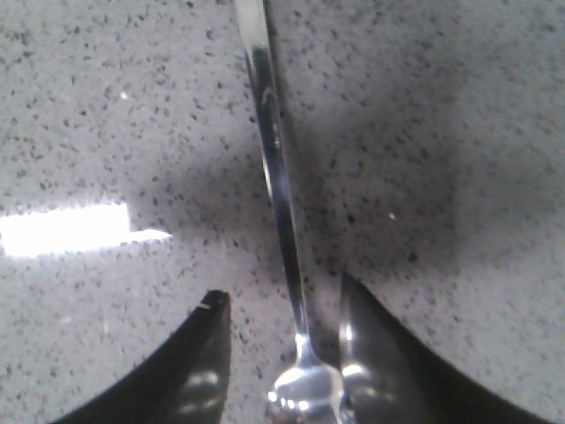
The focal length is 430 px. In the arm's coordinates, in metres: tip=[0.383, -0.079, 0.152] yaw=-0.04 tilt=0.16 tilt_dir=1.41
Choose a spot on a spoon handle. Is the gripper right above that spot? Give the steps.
Spoon handle: at (252, 18)
Going straight down, the gripper lands at: (287, 269)
Error right in the picture ≈ -0.009 m
Error up in the picture ≈ 0.084 m
Picture right, in the arm's axes = (cos(yaw), sin(yaw)) = (cos(-0.04), sin(-0.04)) = (0.999, -0.040)
Picture up, in the arm's axes = (-sin(yaw), cos(yaw)) = (0.040, 0.999)
Move = error right * picture right + error up * picture up = -0.009 * (0.999, -0.040) + 0.084 * (0.040, 0.999) = (-0.006, 0.084) m
New position = tip + move = (0.383, -0.079) + (-0.006, 0.084) = (0.377, 0.005) m
Distance to move = sqrt((-0.006)^2 + 0.084^2) = 0.084 m
Lined up (within 0.02 m)? 0.084 >= 0.02, so no
